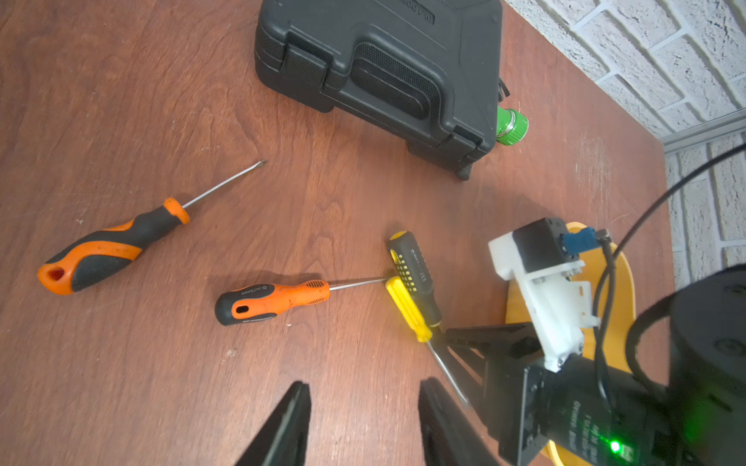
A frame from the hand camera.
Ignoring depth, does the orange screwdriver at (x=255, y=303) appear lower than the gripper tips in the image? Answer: No
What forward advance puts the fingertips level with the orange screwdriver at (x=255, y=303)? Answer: Roughly 87 millimeters
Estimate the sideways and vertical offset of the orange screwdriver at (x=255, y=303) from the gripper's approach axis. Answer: Left 81 millimeters and down 35 millimeters
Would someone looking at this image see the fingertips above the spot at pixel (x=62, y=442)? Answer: Yes
